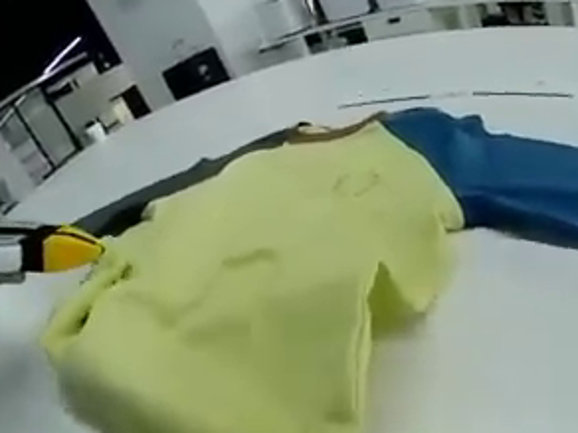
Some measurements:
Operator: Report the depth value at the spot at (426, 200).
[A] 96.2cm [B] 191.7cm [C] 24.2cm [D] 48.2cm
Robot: [C]
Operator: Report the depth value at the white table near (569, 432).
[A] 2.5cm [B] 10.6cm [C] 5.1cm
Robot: [B]
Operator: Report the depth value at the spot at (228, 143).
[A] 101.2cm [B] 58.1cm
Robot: [B]
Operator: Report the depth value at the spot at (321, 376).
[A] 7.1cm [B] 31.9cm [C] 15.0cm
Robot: [C]
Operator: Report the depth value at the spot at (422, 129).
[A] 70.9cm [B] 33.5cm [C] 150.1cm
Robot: [B]
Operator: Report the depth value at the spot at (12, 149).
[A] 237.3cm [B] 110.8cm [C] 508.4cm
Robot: [C]
